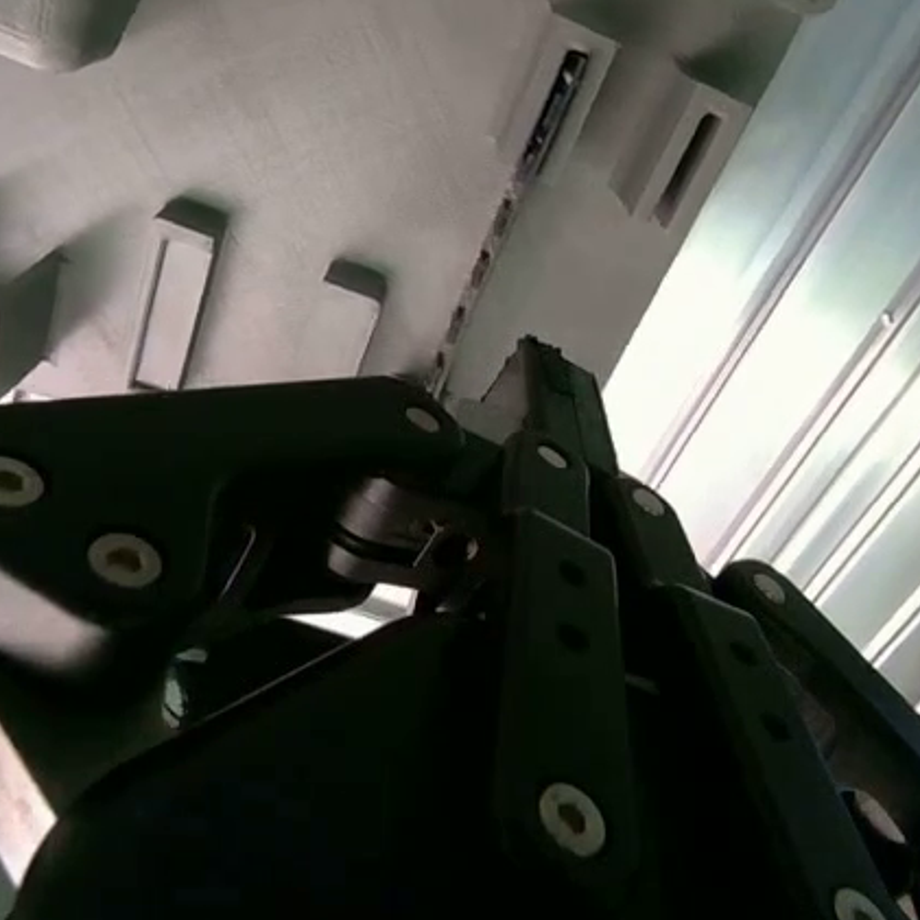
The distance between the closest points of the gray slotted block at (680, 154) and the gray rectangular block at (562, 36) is 0.7 inches.
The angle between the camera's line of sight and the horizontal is 59 degrees.
